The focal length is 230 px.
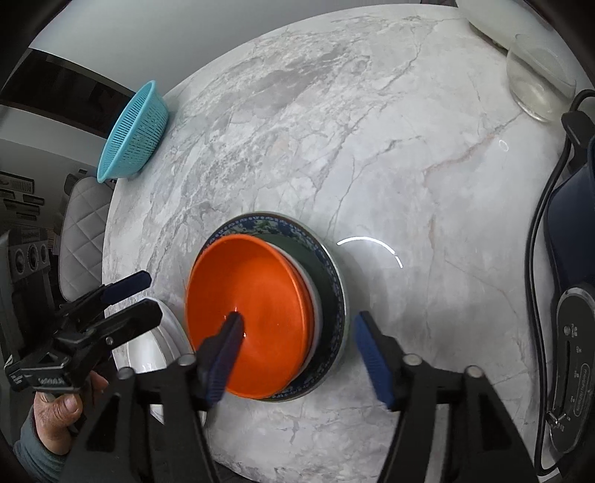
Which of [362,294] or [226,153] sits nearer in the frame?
[362,294]

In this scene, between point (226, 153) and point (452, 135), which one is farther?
point (226, 153)

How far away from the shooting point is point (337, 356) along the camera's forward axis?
134 millimetres

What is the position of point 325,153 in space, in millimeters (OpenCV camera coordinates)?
(26, -99, 202)

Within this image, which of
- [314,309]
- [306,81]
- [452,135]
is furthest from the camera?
[306,81]

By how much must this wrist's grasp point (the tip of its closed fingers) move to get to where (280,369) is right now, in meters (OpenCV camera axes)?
(-0.014, 0.041, 0.014)

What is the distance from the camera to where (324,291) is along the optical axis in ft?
0.477

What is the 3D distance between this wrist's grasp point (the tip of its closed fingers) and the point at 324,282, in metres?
0.030

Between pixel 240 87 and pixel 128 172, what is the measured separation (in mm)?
291

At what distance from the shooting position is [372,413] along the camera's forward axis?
0.513ft

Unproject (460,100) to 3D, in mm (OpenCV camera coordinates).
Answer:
(164, -159, 145)

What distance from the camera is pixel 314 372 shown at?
13.8 cm

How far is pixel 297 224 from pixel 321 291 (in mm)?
47

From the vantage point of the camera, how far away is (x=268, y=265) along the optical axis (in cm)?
16.5

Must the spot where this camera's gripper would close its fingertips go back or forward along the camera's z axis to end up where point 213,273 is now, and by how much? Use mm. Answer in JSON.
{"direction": "forward", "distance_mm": 32}

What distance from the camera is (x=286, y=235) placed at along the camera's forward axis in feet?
0.539

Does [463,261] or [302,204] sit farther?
[302,204]

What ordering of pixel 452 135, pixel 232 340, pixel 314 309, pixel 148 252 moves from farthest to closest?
pixel 148 252
pixel 452 135
pixel 314 309
pixel 232 340

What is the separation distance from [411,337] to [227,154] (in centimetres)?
28.6

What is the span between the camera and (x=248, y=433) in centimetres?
20.7

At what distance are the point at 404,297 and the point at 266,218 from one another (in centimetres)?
12.0

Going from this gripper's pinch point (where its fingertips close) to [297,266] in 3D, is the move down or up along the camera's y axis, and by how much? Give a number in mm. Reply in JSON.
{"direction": "up", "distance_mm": 31}

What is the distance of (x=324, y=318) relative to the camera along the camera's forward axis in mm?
142

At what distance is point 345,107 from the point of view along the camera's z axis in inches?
7.83

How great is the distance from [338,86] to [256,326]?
26.3 centimetres

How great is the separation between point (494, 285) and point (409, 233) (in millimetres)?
85

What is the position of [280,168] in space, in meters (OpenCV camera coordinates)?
(-0.019, -0.091, 0.223)
